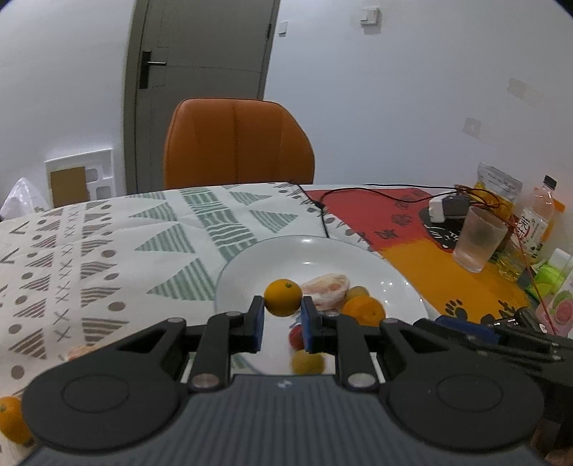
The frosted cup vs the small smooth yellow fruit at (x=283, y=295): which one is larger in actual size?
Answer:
the frosted cup
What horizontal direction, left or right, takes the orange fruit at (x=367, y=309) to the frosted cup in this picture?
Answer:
right
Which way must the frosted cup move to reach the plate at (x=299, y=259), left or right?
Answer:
left
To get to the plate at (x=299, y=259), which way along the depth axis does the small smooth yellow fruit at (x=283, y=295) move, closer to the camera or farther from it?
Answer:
farther
